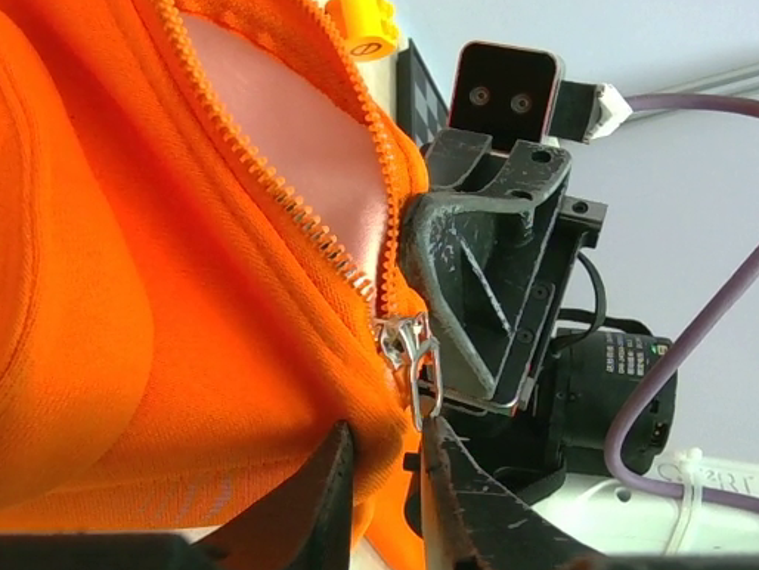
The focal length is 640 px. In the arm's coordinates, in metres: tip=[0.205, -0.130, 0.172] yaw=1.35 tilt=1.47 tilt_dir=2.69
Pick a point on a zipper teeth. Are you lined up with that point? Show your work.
Zipper teeth: at (262, 170)
Spot straight below the gripper: (391, 429)
Error right in the image ≈ -0.051 m
Error up in the image ≈ 0.039 m
Image right, in the arm's axes = (cos(yaw), sin(yaw)) = (cos(1.35), sin(1.35)) = (0.219, 0.976)
Image up, in the arm's axes = (-sin(yaw), cos(yaw)) = (-0.976, 0.219)
Move = error right × image right + error up × image up = -0.051 × (0.219, 0.976) + 0.039 × (-0.976, 0.219) = (-0.049, -0.041) m
New position = tip + move = (0.205, -0.130) + (-0.049, -0.041) = (0.156, -0.171) m
Length of the move = √((-0.049)² + (-0.041)²) = 0.064 m
Lined up (within 0.02 m)? 0.064 ≥ 0.02, so no
